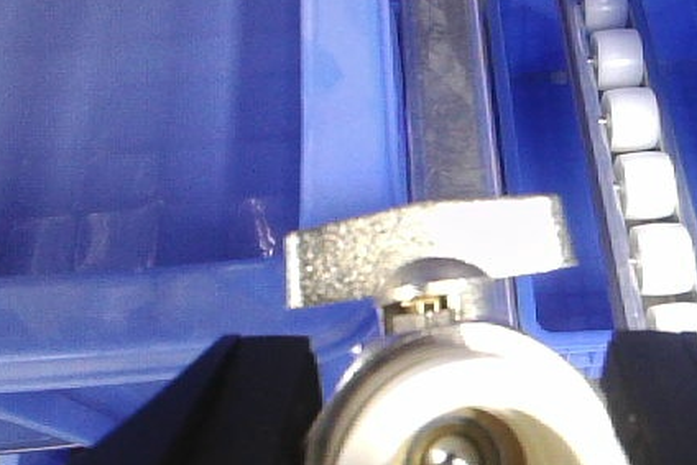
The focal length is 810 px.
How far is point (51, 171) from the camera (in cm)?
36.2
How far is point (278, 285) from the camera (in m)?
0.170
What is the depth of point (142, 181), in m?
0.354
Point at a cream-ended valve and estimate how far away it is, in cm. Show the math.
Location: (459, 436)
Edges: (308, 453), (623, 453)
Size in pixels = 623 - 308 = 315 px
Real size ≈ 3.5 cm
Depth = focal length * real size / size in pixels = 810 * 3.5 / 315 = 9.0 cm
